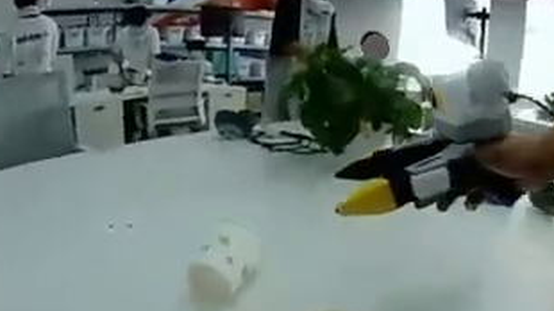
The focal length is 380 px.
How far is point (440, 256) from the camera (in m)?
0.55
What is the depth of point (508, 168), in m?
0.32
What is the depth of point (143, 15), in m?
3.46
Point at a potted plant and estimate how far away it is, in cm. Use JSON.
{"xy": [344, 95], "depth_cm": 79.5}
